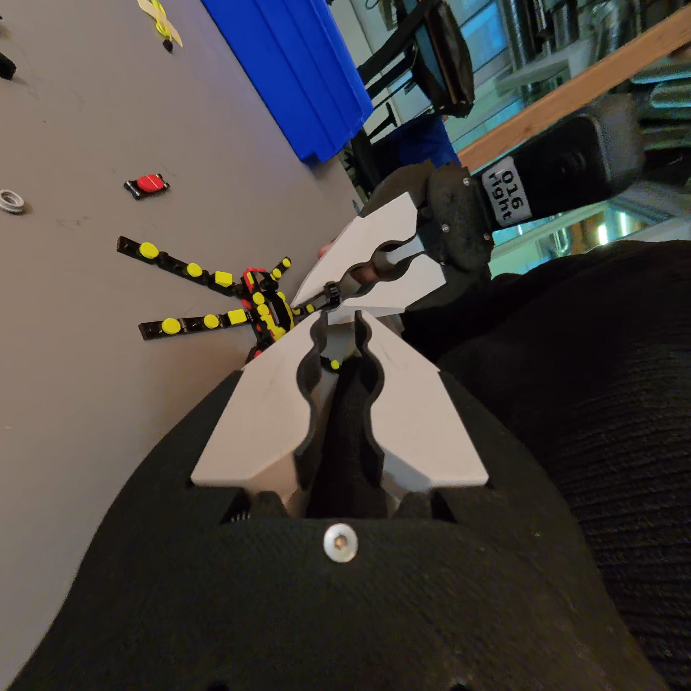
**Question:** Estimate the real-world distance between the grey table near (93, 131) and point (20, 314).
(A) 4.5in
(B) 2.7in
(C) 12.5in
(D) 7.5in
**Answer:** A

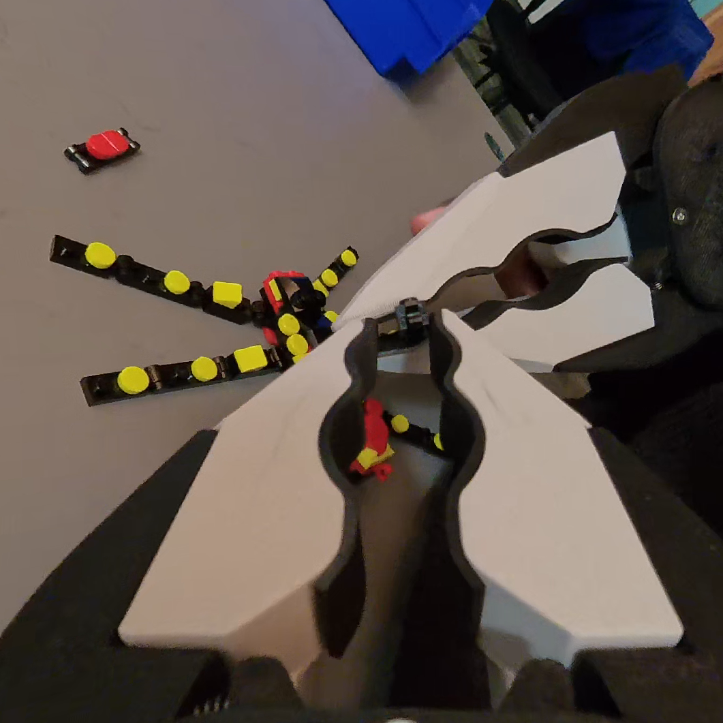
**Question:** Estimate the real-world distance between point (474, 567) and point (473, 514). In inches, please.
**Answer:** 0.4in

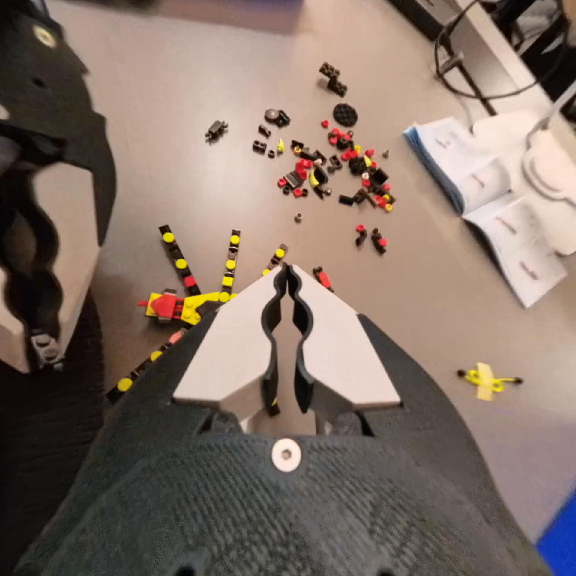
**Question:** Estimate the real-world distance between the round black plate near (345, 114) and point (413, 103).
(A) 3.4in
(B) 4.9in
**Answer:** B

